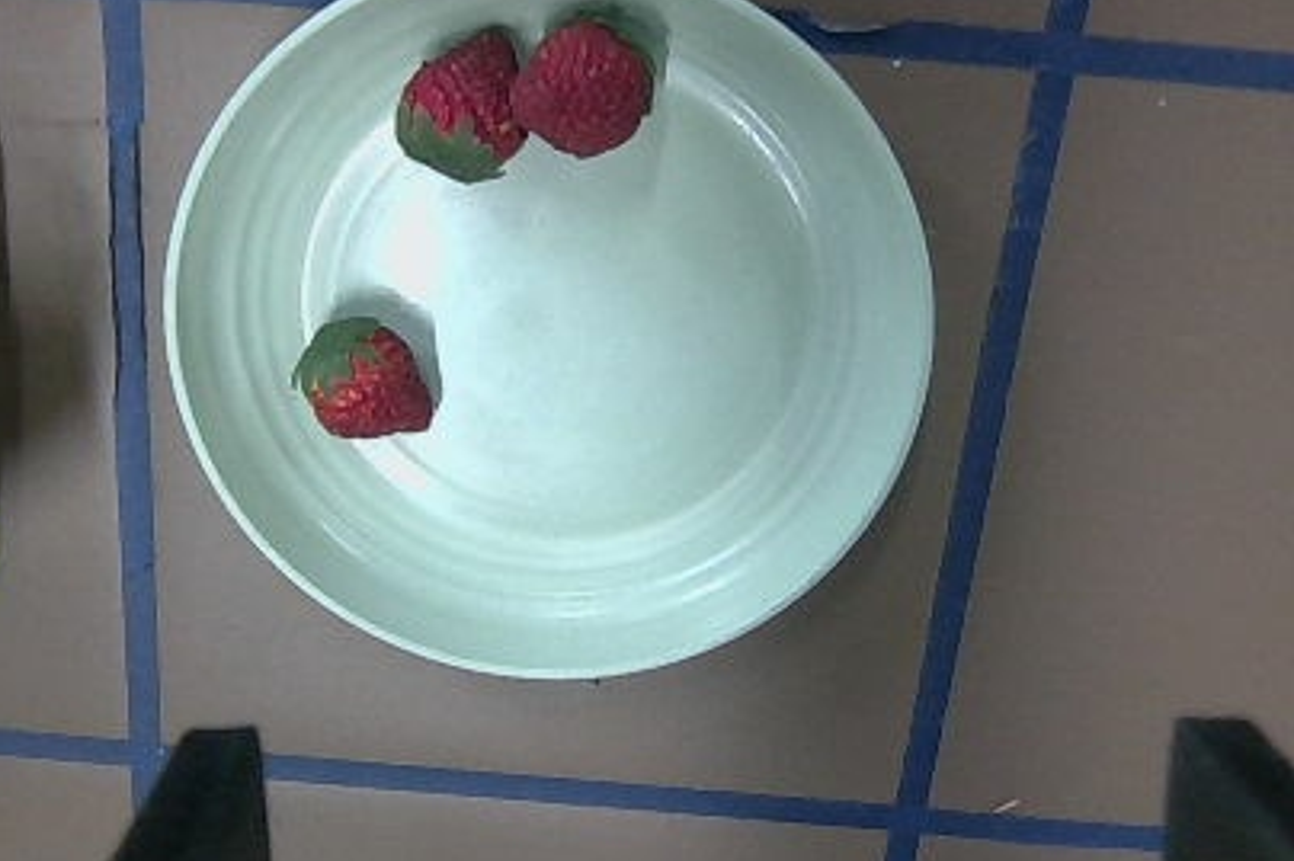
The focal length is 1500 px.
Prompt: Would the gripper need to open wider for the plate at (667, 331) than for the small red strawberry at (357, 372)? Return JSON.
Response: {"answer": "yes"}

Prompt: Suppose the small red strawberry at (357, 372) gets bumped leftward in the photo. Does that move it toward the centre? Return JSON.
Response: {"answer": "no"}

